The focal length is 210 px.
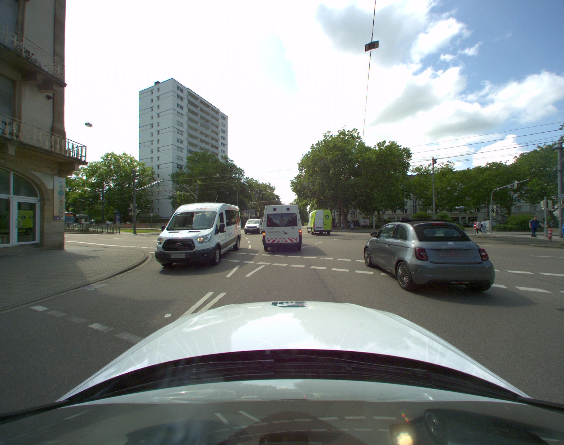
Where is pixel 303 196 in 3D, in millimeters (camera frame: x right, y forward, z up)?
(3651, 44086, 5177)

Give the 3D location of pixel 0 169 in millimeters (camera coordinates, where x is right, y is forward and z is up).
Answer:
(-12144, 8990, 2184)

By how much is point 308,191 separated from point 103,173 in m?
56.9

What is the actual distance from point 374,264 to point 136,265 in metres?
8.43

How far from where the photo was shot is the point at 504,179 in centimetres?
5024

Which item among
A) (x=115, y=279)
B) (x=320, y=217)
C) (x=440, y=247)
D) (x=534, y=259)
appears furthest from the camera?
(x=320, y=217)

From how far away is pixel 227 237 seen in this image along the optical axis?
9.27m

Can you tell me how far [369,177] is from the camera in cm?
3753

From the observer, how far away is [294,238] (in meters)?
10.2

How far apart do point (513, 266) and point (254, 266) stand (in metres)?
8.29

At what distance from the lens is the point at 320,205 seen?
58.6 meters

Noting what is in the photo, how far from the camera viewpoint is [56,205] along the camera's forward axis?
1079 centimetres

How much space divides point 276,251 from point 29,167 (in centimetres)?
1202

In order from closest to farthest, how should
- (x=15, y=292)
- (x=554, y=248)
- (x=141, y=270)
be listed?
(x=15, y=292) < (x=141, y=270) < (x=554, y=248)

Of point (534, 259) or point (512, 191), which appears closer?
point (534, 259)

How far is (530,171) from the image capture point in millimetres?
46700

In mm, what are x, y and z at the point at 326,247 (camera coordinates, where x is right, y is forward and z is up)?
(2261, 11750, -1448)

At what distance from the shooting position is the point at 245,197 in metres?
62.0

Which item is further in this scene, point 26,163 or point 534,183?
point 534,183

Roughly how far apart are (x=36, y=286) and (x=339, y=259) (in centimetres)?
878

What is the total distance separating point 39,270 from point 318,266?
8770mm

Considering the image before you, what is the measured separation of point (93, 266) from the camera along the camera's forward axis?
7410mm
